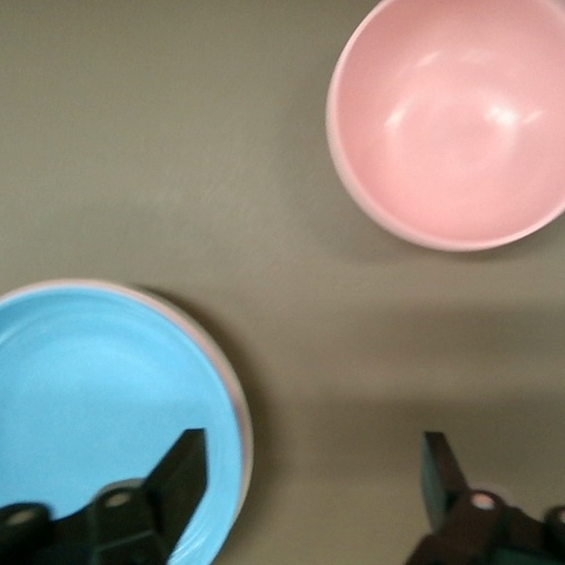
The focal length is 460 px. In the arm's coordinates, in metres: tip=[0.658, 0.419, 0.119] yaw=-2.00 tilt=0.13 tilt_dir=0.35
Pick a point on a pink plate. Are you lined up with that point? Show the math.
Pink plate: at (471, 108)
Spot straight below the gripper: (346, 375)
Error right in the picture ≈ 0.074 m
Error up in the picture ≈ 0.155 m
Picture right, in the arm's axes = (cos(yaw), sin(yaw)) = (cos(-2.00), sin(-2.00)) = (-0.416, -0.909)
Picture up, in the arm's axes = (-sin(yaw), cos(yaw)) = (0.909, -0.416)
Move = error right × picture right + error up × picture up = 0.074 × (-0.416, -0.909) + 0.155 × (0.909, -0.416) = (0.110, -0.132) m
New position = tip + move = (0.658, 0.419) + (0.110, -0.132) = (0.768, 0.287) m
Distance to move = √(0.110² + (-0.132)²) = 0.172 m
Lined up (within 0.02 m)? 0.172 ≥ 0.02, so no
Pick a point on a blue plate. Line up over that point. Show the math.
Blue plate: at (90, 373)
Spot straight below the gripper: (346, 375)
Error right in the picture ≈ -0.158 m
Error up in the picture ≈ 0.004 m
Picture right, in the arm's axes = (cos(yaw), sin(yaw)) = (cos(-2.00), sin(-2.00)) = (-0.416, -0.909)
Picture up, in the arm's axes = (-sin(yaw), cos(yaw)) = (0.909, -0.416)
Move = error right × picture right + error up × picture up = -0.158 × (-0.416, -0.909) + 0.004 × (0.909, -0.416) = (0.069, 0.142) m
New position = tip + move = (0.658, 0.419) + (0.069, 0.142) = (0.727, 0.561) m
Distance to move = √(0.069² + 0.142²) = 0.158 m
Already lined up (within 0.02 m)? 0.158 ≥ 0.02, so no
